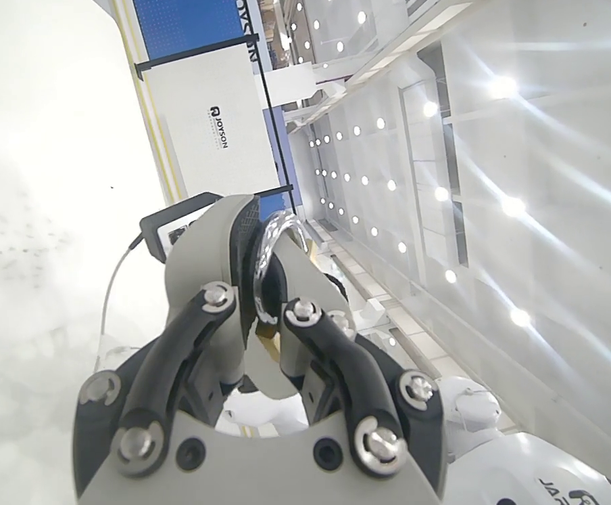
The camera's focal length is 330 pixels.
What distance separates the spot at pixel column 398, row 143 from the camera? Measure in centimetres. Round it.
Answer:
735
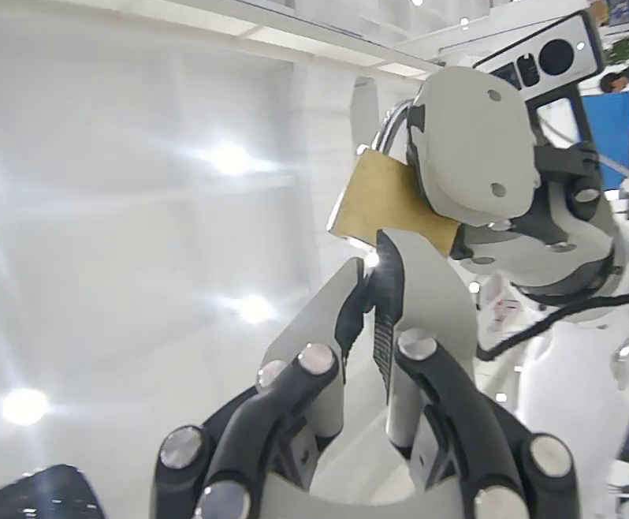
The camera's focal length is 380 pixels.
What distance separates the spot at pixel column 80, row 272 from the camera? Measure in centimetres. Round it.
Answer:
291
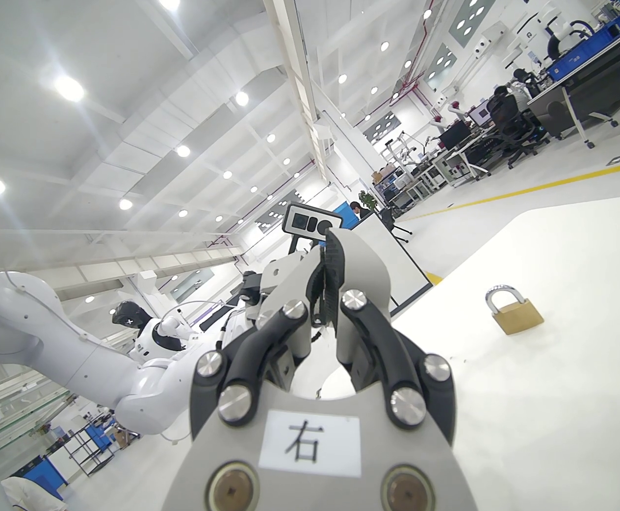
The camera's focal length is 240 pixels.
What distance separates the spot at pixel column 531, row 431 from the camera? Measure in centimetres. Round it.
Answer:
18
